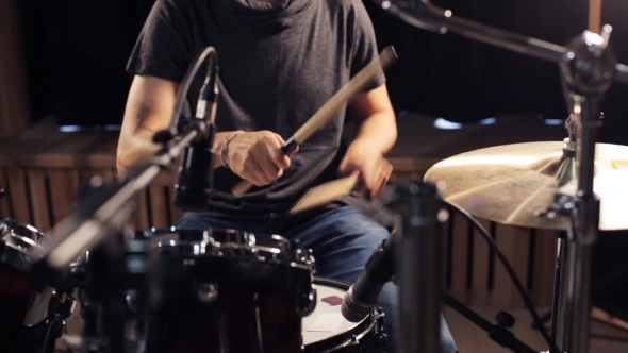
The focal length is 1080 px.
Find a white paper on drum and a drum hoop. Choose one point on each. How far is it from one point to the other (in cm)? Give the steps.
White paper on drum: at (327, 322), depth ~ 196.2 cm
Drum hoop: at (221, 242), depth ~ 170.7 cm
Offset across the image ~ 23.4 cm
Depth offset = 196.2 - 170.7 = 25.5 cm
Straight-line distance = sqrt(offset across the image**2 + depth offset**2) = sqrt(23.4**2 + 25.5**2) = 34.6 cm
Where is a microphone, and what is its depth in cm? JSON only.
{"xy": [200, 148], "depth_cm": 158.3}
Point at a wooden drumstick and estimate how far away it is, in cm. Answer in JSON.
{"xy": [331, 107], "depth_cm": 202.2}
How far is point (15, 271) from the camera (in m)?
1.871
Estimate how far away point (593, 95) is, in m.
1.466
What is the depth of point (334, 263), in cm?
233.6
